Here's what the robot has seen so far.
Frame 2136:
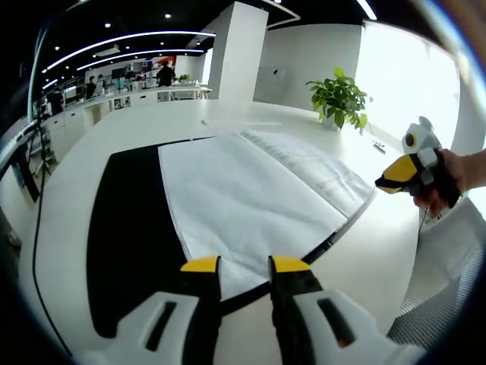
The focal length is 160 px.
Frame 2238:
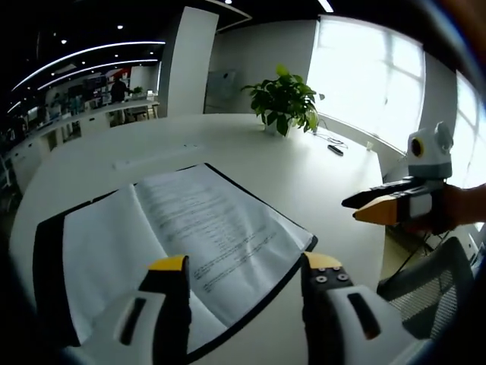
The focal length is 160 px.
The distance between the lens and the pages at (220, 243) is 19.9 centimetres.
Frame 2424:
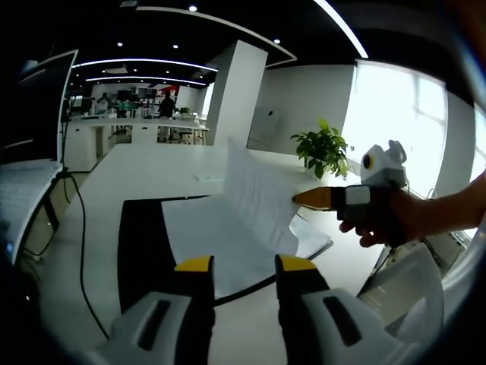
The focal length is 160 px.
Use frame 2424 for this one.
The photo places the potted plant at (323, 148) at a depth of 84.8 centimetres.
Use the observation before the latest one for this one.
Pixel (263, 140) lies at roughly 67.4 centimetres from the camera.
